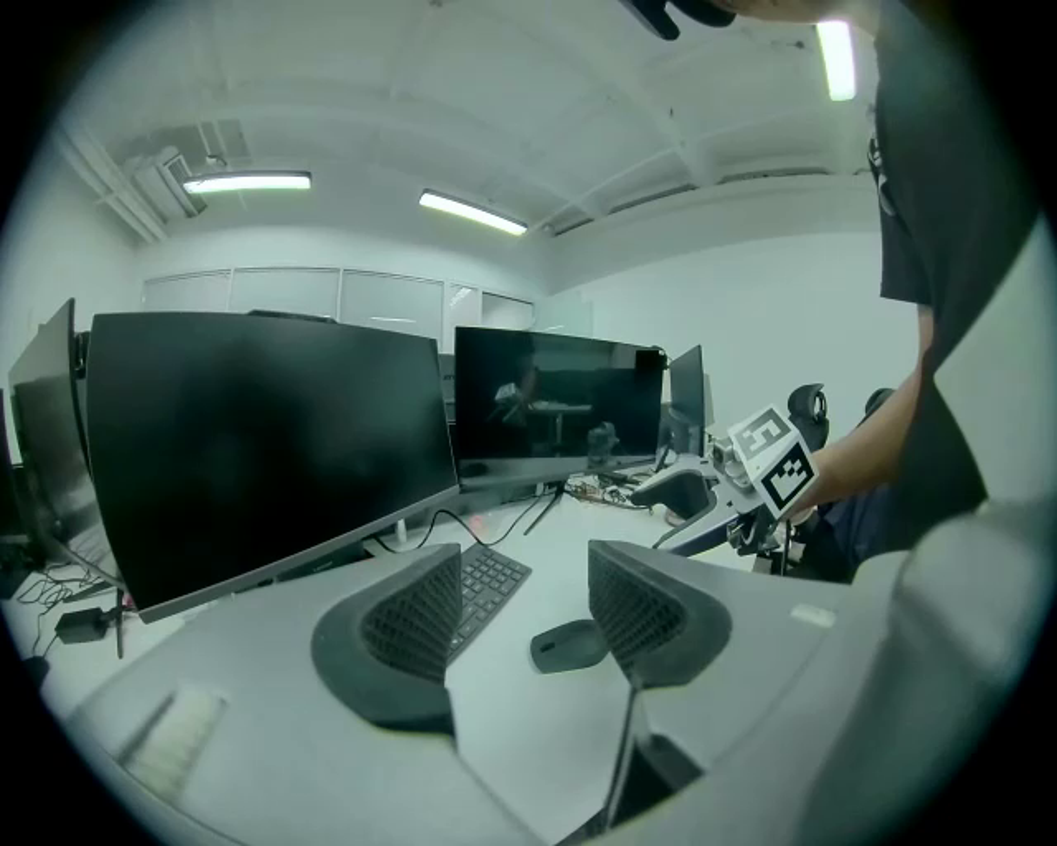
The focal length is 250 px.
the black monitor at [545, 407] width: 35.8 centimeters
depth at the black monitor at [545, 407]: 58.9 centimeters
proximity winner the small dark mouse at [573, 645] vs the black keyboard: the small dark mouse
